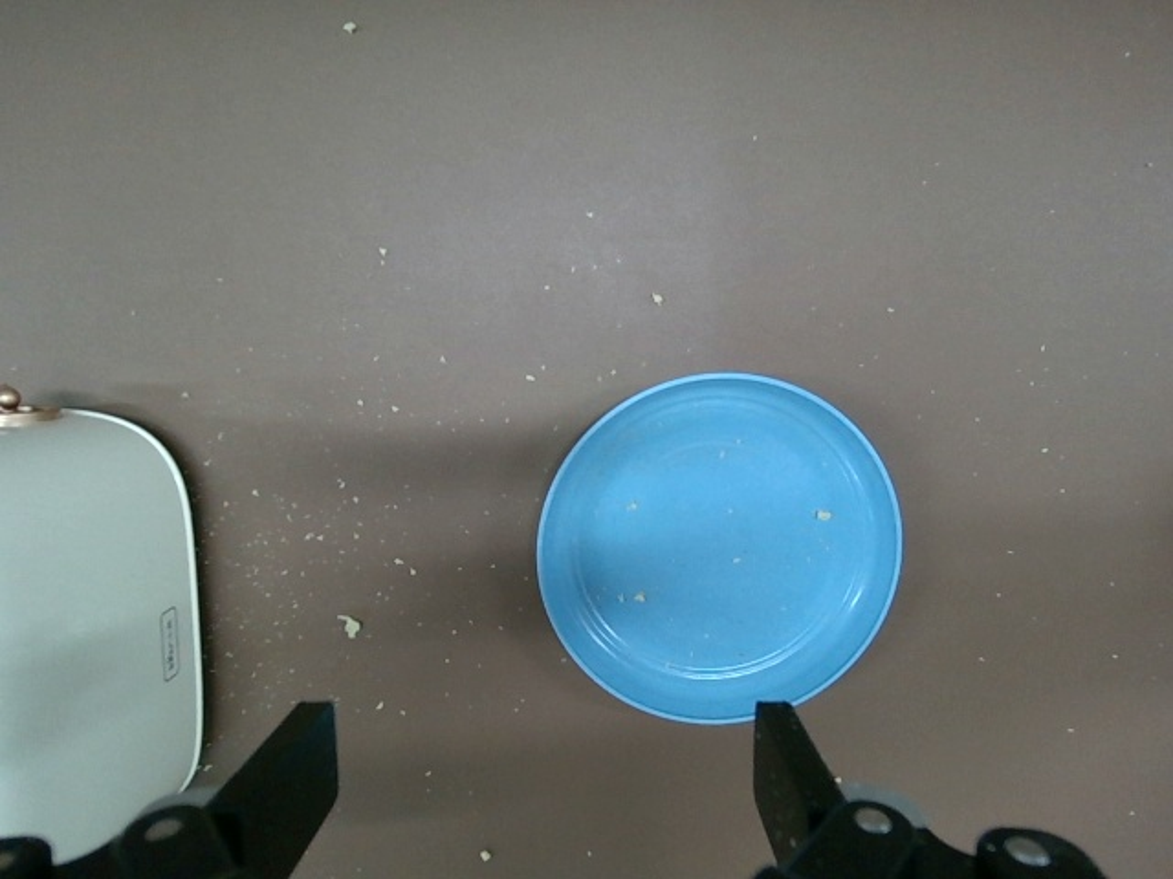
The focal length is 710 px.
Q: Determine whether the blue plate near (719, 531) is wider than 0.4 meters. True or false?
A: false
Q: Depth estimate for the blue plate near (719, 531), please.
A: 40.3 centimeters
